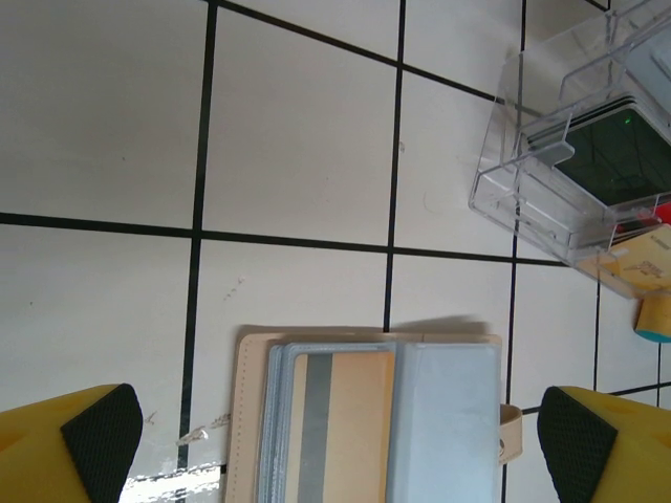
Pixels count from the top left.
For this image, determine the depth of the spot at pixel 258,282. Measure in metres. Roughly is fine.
0.18 metres.
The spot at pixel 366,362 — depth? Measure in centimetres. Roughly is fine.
20 centimetres.
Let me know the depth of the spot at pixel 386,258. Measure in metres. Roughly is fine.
0.22 metres.
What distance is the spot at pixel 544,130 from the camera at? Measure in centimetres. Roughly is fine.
22 centimetres.
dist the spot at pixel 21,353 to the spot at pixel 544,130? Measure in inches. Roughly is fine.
10 inches.
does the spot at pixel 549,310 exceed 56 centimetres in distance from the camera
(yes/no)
No.
